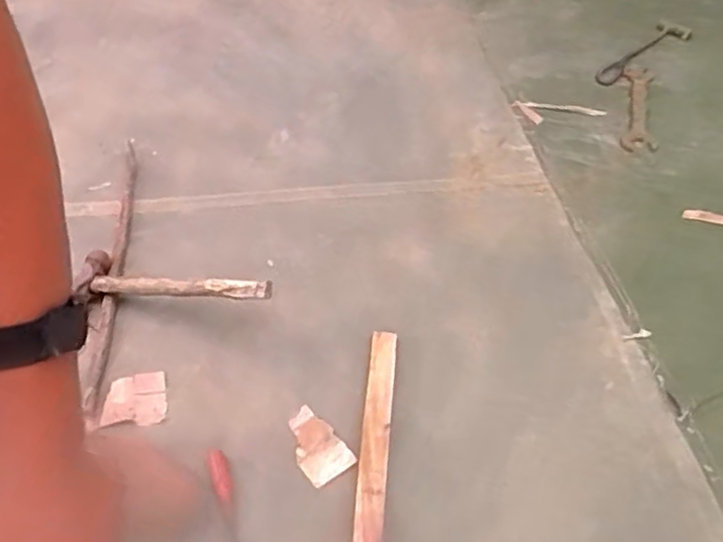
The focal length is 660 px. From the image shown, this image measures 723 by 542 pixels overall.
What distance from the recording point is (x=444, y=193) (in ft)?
3.332

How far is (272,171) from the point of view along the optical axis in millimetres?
1088

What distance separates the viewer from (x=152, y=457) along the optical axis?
2.423 ft

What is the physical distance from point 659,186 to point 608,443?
0.470 meters

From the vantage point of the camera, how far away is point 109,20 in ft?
4.615

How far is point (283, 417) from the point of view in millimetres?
777

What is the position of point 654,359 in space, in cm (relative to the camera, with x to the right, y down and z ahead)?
(36.5, 11.1, 82.0)

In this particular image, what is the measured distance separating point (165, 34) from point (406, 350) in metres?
0.915

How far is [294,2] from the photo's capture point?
146.4 cm

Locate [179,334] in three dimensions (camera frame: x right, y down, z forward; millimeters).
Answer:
(-240, 84, 865)

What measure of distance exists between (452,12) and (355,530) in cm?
111.6

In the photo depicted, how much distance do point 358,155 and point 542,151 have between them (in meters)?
0.307

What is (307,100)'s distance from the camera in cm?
124.8

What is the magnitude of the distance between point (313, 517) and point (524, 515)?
8.77 inches

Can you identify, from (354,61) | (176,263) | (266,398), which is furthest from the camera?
(354,61)

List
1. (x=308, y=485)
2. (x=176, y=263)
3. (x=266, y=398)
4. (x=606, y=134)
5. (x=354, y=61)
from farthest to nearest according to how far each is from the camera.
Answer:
(x=354, y=61) → (x=606, y=134) → (x=176, y=263) → (x=266, y=398) → (x=308, y=485)

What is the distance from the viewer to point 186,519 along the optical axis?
2.294ft

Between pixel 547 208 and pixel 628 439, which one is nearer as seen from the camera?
pixel 628 439

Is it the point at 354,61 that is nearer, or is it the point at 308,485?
the point at 308,485

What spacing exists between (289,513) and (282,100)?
80.6 centimetres

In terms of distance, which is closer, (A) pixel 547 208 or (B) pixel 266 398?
(B) pixel 266 398

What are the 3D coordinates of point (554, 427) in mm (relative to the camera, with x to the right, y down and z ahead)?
(223, 180, 759)

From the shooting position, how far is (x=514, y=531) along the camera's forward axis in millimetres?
686
